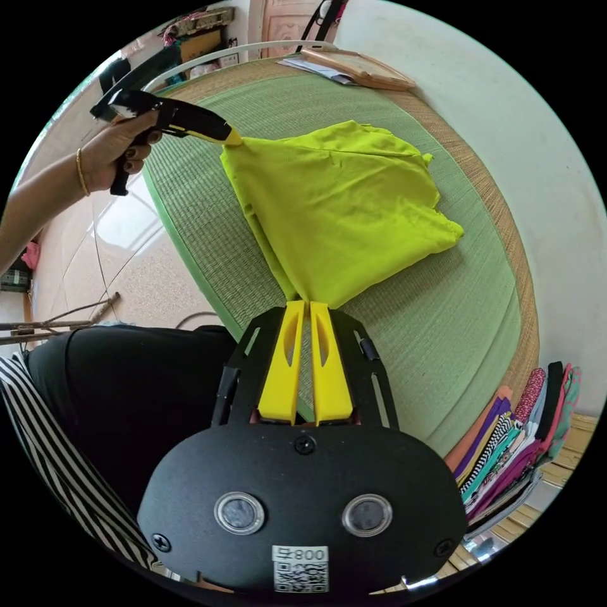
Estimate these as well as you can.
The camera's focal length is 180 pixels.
Input: How far are the spot at pixel (350, 456) and the spot at pixel (165, 251) from each other? (in cm)
Output: 109.5 cm
Input: Depth comparison between the spot at pixel (350, 456) and the spot at pixel (165, 251): which is farther?
Output: the spot at pixel (165, 251)
Input: Depth reading at the spot at pixel (184, 278)? (in cm)
Output: 75.6 cm
